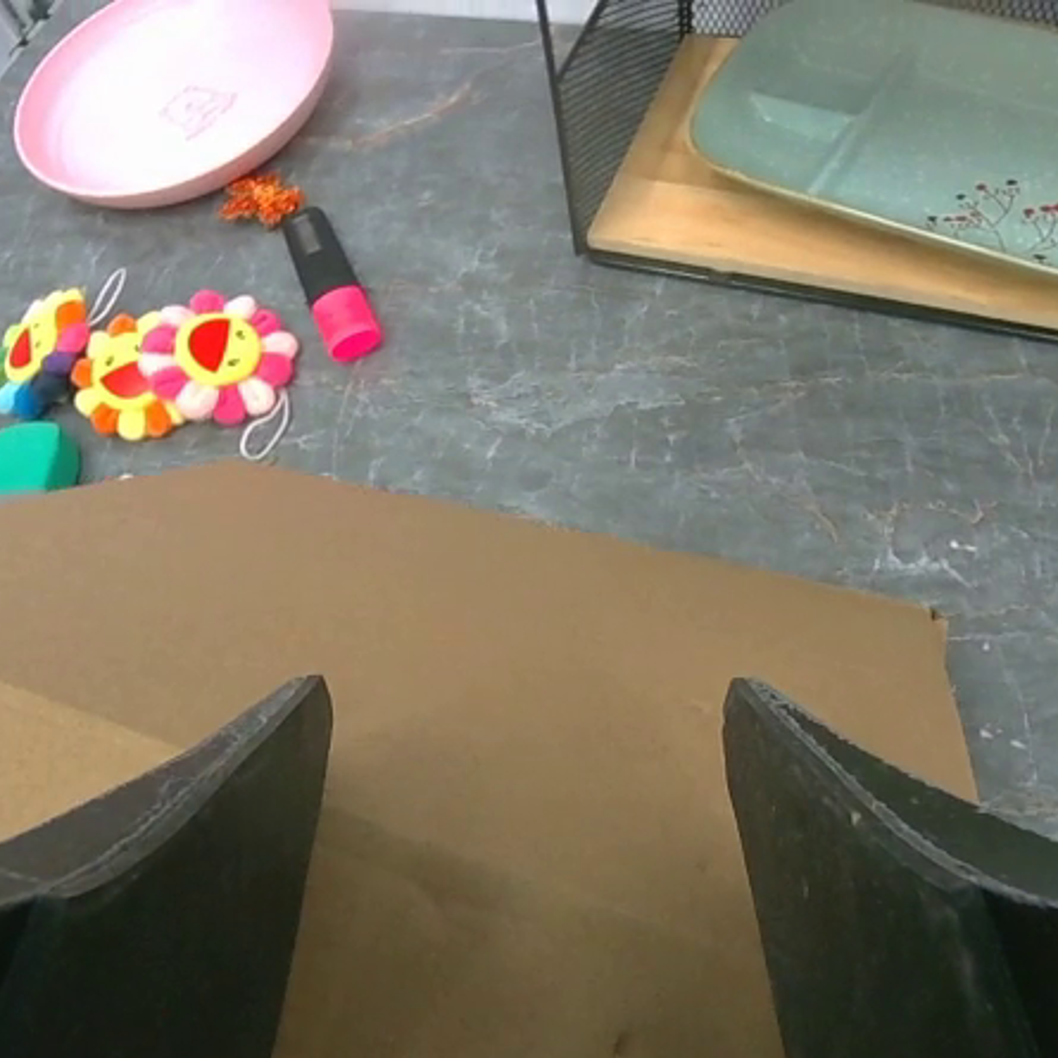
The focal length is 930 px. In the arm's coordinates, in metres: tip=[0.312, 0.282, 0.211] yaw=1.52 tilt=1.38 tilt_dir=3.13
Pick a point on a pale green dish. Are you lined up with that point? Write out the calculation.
Pale green dish: pixel (1052, 153)
Spot straight below the gripper: (635, 908)
Gap right in the picture ~ 0.200 m
Gap up in the picture ~ 0.298 m
Picture right, in the arm's axes = (cos(yaw), sin(yaw)) = (cos(1.52), sin(1.52)) = (0.051, 0.999)
Picture up, in the arm's axes = (-sin(yaw), cos(yaw)) = (-0.999, 0.051)
Move = gap right * picture right + gap up * picture up = 0.200 * (0.051, 0.999) + 0.298 * (-0.999, 0.051) = (-0.288, 0.215) m
New position = tip + move = (0.312, 0.282) + (-0.288, 0.215) = (0.024, 0.497) m
Length of the move = sqrt((-0.288)**2 + 0.215**2) = 0.359 m
Lined up (within 0.02 m)? 0.359 >= 0.02, so no
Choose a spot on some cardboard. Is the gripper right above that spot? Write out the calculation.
Cardboard: pixel (529, 961)
Spot straight below the gripper: (635, 908)
Gap right in the picture ~ 0.000 m
Gap up in the picture ~ -0.038 m
Picture right, in the arm's axes = (cos(yaw), sin(yaw)) = (cos(1.52), sin(1.52)) = (0.051, 0.999)
Picture up, in the arm's axes = (-sin(yaw), cos(yaw)) = (-0.999, 0.051)
Move = gap right * picture right + gap up * picture up = 0.000 * (0.051, 0.999) + (-0.038) * (-0.999, 0.051) = (0.038, -0.002) m
New position = tip + move = (0.312, 0.282) + (0.038, -0.002) = (0.350, 0.280) m
Length of the move = sqrt(0.038**2 + (-0.002)**2) = 0.038 m
Lined up (within 0.02 m)? 0.038 >= 0.02, so no
